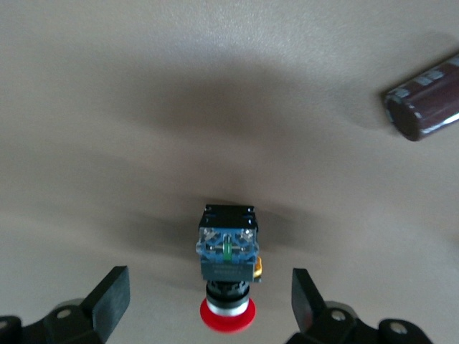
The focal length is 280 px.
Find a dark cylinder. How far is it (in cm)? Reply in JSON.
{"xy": [423, 104], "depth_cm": 13.1}
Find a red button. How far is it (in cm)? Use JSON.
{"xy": [228, 275], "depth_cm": 17.0}
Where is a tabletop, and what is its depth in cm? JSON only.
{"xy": [144, 107], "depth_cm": 16.1}
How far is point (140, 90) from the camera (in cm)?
15.8
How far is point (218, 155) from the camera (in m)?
0.171
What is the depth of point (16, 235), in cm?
19.9
